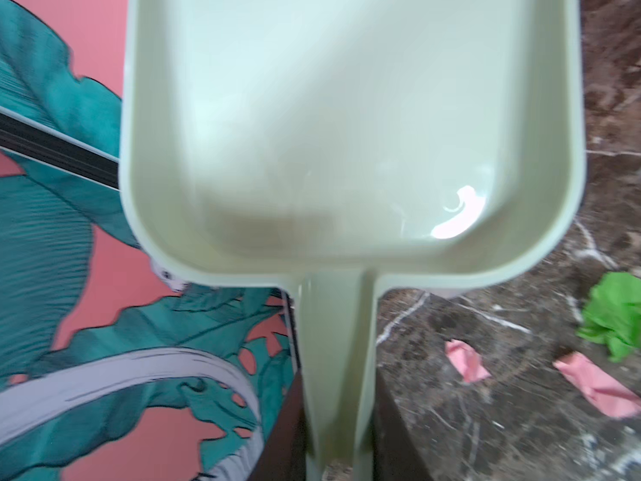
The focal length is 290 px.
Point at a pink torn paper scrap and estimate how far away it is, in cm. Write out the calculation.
Pixel: (605, 392)
Edges: (601, 411), (620, 383)
Size in pixels = sqrt((620 - 601)**2 + (411 - 383)**2) = 34 px
Actual size ~ 3.4 cm
Depth = focal length * actual size / size in pixels = 290 * 3.4 / 34 = 29.0 cm
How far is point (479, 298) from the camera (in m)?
0.399
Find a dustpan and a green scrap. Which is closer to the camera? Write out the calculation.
Dustpan: at (353, 126), depth ~ 9.7 cm
Green scrap: at (622, 297), depth ~ 30.6 cm
Compare the depths: 9.7 < 30.6
Answer: dustpan
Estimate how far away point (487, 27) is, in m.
0.091
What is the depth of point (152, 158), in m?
0.085
